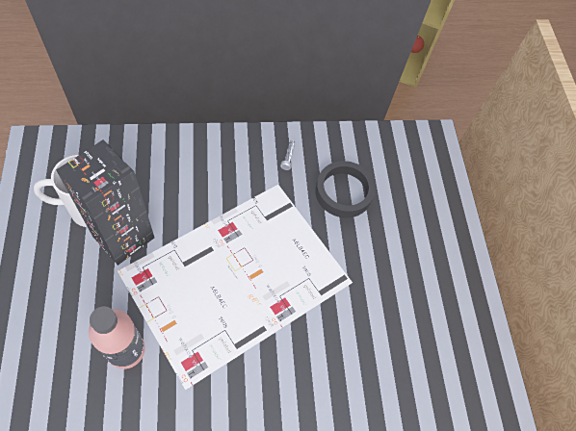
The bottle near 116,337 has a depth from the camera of 653mm.
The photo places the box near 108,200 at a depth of 681mm.
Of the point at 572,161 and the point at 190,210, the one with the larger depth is the point at 190,210.
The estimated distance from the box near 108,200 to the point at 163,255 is 182mm.
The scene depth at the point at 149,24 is 1124mm.
